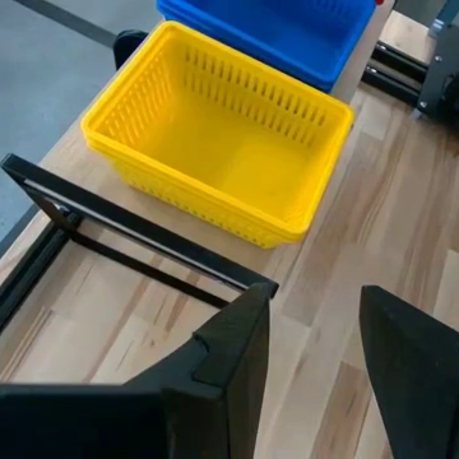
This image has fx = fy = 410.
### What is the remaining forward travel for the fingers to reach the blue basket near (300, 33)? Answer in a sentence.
Only counting the approach direction, the blue basket near (300, 33) is forward of the fingertip plane by 345 mm.

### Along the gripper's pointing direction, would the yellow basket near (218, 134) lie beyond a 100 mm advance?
yes

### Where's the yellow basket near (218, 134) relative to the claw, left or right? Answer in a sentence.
For alignment with the yellow basket near (218, 134), the direction of travel is left.

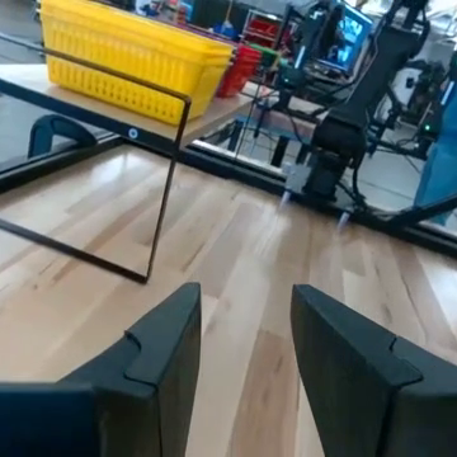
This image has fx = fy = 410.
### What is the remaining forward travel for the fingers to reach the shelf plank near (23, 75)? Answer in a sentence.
Only counting the approach direction, the shelf plank near (23, 75) is forward of the fingertip plane by 291 mm.

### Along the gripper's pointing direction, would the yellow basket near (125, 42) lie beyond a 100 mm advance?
yes

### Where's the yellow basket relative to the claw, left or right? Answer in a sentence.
For alignment with the yellow basket, the direction of travel is left.

